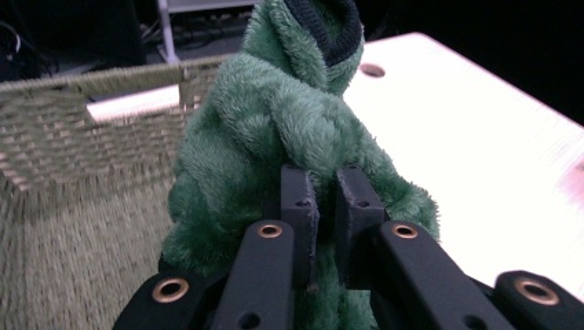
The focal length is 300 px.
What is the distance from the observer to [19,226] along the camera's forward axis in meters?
0.269

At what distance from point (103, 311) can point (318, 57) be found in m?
0.253

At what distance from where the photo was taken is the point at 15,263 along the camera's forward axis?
9.78 inches

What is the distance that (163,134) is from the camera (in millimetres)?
321

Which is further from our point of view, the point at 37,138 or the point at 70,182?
the point at 70,182

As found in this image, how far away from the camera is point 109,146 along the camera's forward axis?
11.77 inches

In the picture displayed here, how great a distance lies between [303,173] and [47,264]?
277mm

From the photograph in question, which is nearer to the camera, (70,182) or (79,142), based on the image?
(79,142)

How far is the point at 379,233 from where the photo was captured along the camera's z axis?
72 mm

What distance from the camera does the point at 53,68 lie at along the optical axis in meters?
1.365

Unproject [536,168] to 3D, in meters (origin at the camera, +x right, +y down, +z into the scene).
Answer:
(0.364, 0.006, 0.437)

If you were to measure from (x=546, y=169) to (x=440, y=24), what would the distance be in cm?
124.4

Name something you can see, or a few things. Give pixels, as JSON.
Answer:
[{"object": "green plush garment", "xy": [276, 129]}]

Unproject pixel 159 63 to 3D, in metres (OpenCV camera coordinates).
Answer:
(-0.711, -0.545, 1.605)

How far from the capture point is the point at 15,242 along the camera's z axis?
0.259 metres

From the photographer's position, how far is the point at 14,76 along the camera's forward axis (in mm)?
1107

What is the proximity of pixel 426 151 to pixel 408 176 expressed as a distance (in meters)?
0.064
